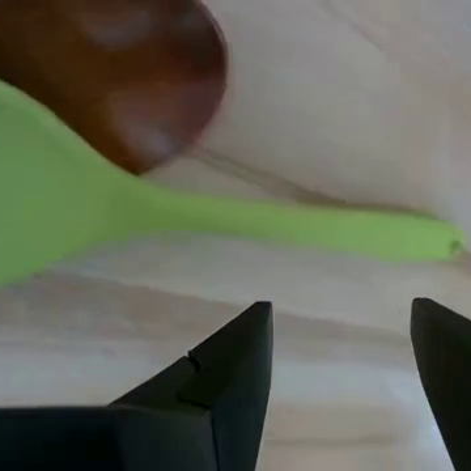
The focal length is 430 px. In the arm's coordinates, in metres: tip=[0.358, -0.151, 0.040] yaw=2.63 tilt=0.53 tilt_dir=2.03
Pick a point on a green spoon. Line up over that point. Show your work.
Green spoon: at (3, 196)
Going straight down, the gripper lands at: (283, 241)
Error right in the image ≈ -0.064 m
Error up in the image ≈ 0.039 m
Image right, in the arm's axes = (cos(yaw), sin(yaw)) = (cos(2.63), sin(2.63)) = (-0.872, 0.490)
Image up, in the arm's axes = (-sin(yaw), cos(yaw)) = (-0.490, -0.872)
Move = error right × image right + error up × image up = -0.064 × (-0.872, 0.490) + 0.039 × (-0.490, -0.872) = (0.037, -0.065) m
Target = tip + move = (0.358, -0.151) + (0.037, -0.065) = (0.395, -0.216) m
Length of the move = √(0.037² + (-0.065)²) = 0.075 m
Lined up to begin with (within 0.02 m)? 0.075 ≥ 0.02, so no
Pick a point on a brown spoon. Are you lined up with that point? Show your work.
Brown spoon: at (117, 60)
Going straight down, the gripper lands at: (283, 241)
Error right in the image ≈ -0.036 m
Error up in the image ≈ 0.058 m
Image right, in the arm's axes = (cos(yaw), sin(yaw)) = (cos(2.63), sin(2.63)) = (-0.872, 0.490)
Image up, in the arm's axes = (-sin(yaw), cos(yaw)) = (-0.490, -0.872)
Move = error right × image right + error up × image up = -0.036 × (-0.872, 0.490) + 0.058 × (-0.490, -0.872) = (0.003, -0.068) m
Target = tip + move = (0.358, -0.151) + (0.003, -0.068) = (0.361, -0.219) m
Length of the move = √(0.003² + (-0.068)²) = 0.068 m
Lined up (within 0.02 m)? 0.068 ≥ 0.02, so no
